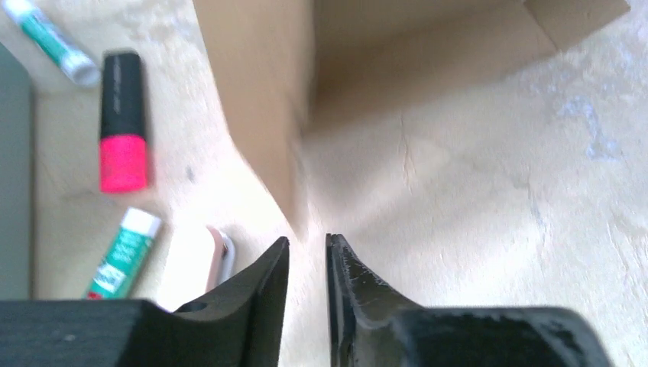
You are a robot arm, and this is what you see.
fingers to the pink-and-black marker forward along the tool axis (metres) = 0.079
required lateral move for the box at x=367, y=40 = right
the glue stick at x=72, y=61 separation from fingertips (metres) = 0.210
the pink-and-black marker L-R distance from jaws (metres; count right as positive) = -0.123
